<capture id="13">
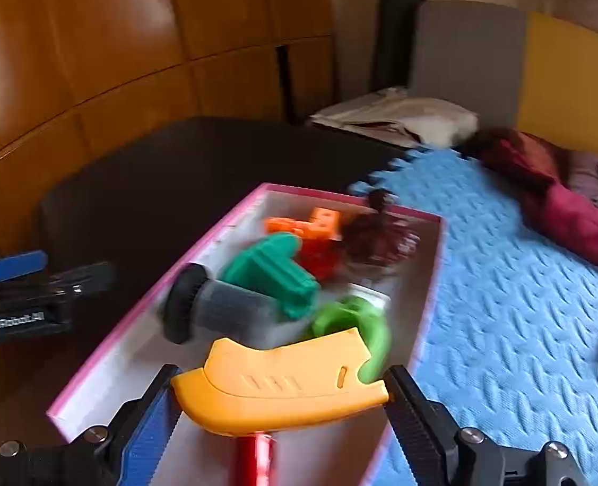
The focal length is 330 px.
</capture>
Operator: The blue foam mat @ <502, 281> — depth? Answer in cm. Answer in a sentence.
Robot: That's 24.6 centimetres.
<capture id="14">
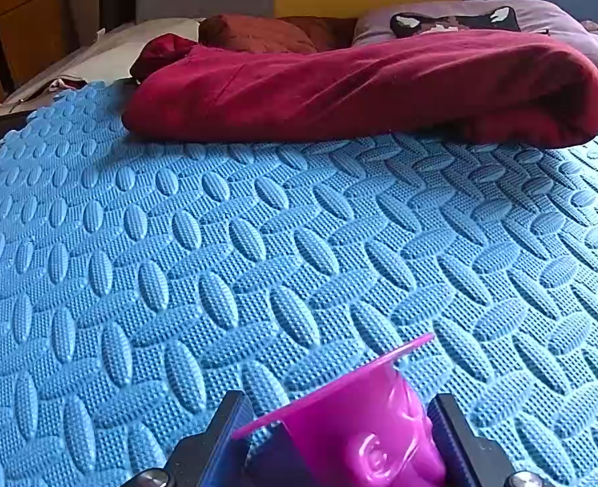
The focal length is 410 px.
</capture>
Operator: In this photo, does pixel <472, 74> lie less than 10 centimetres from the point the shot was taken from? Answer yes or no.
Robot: no
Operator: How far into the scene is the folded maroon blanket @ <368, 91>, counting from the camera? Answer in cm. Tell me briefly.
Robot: 22.2 centimetres or so.
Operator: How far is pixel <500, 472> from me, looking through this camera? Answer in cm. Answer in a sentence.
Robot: It's about 7.1 centimetres away.
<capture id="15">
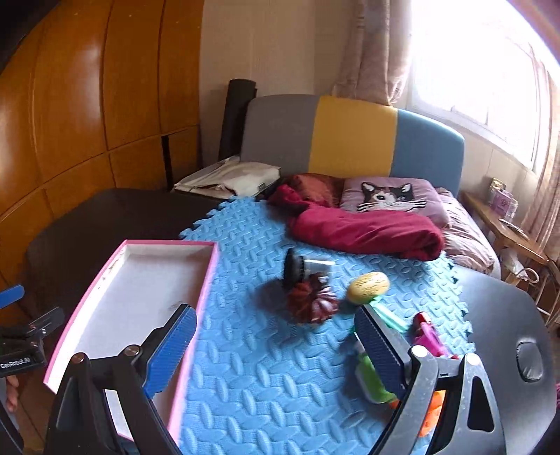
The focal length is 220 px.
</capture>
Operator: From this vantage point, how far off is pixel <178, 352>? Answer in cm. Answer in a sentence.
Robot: That's 8.6 centimetres.
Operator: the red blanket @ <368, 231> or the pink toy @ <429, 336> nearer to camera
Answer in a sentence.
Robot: The pink toy is nearer.
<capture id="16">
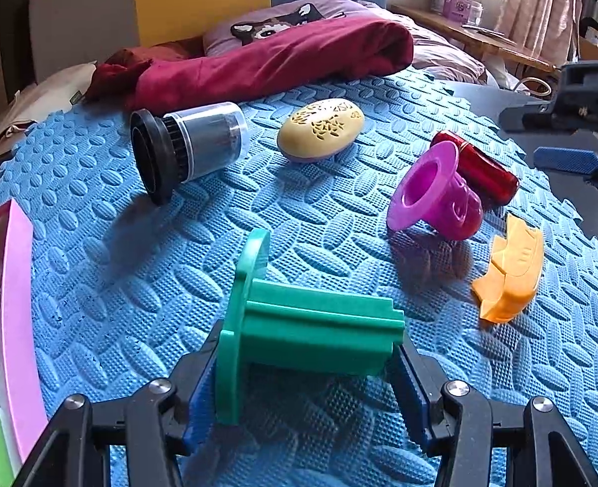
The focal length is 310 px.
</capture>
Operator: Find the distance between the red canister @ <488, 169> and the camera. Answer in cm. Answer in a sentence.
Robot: Its depth is about 17.9 centimetres.
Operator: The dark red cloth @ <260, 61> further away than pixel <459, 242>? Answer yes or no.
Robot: yes
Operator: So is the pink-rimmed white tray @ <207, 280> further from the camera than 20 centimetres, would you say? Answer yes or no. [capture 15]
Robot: yes
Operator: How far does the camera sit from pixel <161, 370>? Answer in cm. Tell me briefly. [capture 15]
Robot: 6.8 centimetres, roughly.
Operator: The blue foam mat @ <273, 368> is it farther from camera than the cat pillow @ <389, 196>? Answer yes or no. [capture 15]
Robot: no
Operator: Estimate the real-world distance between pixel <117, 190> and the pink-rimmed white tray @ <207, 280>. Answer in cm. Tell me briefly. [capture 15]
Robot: ~77.3 centimetres
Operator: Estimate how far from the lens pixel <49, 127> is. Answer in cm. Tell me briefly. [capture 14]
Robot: About 32.1 centimetres from the camera.
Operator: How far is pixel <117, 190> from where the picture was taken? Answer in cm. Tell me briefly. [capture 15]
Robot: About 70.3 centimetres from the camera.
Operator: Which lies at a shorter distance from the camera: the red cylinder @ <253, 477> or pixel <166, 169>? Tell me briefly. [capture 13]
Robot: the red cylinder @ <253, 477>
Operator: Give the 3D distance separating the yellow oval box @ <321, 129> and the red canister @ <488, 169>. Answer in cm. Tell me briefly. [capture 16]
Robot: ~11.8 centimetres
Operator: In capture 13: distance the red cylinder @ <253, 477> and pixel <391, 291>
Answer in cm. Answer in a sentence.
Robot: That's roughly 17.0 centimetres.
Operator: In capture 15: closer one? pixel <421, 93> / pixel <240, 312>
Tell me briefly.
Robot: Pixel <240, 312>.
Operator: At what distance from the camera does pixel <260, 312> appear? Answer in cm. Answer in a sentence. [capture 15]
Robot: The depth is 26.6 centimetres.
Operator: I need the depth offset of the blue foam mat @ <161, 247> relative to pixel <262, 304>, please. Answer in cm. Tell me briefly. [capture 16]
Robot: About 5.7 centimetres.
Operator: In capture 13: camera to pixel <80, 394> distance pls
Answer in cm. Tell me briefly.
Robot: Estimated at 16.7 centimetres.
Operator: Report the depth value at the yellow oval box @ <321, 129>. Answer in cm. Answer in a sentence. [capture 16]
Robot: It's 18.4 centimetres away.
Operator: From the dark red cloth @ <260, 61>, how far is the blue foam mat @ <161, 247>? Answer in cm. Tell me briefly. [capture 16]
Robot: Approximately 21.1 centimetres.
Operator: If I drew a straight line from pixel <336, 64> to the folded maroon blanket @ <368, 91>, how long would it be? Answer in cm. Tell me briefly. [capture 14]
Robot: 3.9 centimetres
